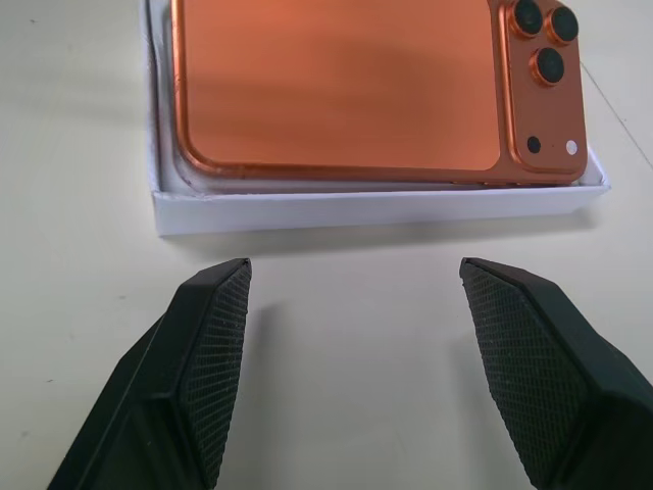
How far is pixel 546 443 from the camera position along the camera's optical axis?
66 mm

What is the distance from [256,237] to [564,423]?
9.6cm

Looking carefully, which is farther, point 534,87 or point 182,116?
point 534,87

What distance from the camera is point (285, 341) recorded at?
117mm

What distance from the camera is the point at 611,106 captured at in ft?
0.805

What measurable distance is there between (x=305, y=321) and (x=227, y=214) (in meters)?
0.039

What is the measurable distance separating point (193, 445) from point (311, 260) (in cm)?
7.8

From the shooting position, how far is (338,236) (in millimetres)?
141

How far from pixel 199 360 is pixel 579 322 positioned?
0.063 metres

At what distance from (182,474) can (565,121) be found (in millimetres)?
190

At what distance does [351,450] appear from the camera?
0.351 feet

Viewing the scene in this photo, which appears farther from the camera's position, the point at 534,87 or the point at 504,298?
the point at 534,87

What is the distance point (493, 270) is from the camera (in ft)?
0.277

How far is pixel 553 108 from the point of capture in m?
0.170

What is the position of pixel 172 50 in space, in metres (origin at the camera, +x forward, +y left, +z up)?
(0.111, 0.041, 0.054)

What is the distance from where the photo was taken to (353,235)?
0.143 metres

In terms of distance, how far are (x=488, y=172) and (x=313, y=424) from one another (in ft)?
0.360

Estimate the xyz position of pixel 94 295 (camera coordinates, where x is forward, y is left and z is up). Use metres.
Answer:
(0.109, 0.062, -0.014)

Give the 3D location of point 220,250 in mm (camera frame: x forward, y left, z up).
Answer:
(126, 31, -2)

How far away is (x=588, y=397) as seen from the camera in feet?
0.187

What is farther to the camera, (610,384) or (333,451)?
(333,451)

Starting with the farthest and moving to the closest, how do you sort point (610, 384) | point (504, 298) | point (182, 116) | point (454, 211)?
point (454, 211) → point (182, 116) → point (504, 298) → point (610, 384)

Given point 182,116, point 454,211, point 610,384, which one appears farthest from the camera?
point 454,211
